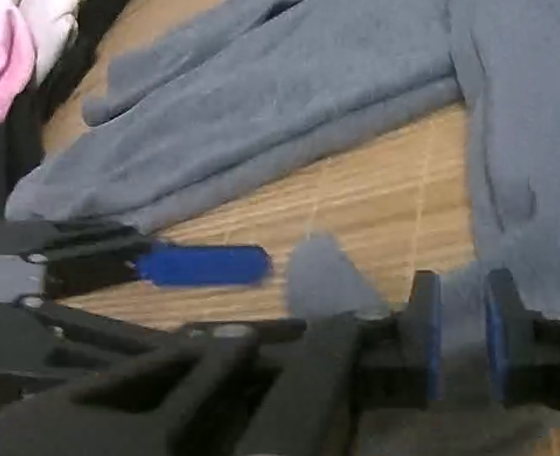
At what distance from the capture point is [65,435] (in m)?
0.07

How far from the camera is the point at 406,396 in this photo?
95 mm

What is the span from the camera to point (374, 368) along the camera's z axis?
9.3 cm

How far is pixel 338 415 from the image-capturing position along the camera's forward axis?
0.07 metres

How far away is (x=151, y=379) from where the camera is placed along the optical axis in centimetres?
8.6

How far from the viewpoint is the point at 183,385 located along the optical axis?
3.23 inches

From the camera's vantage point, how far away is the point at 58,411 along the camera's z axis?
0.244ft
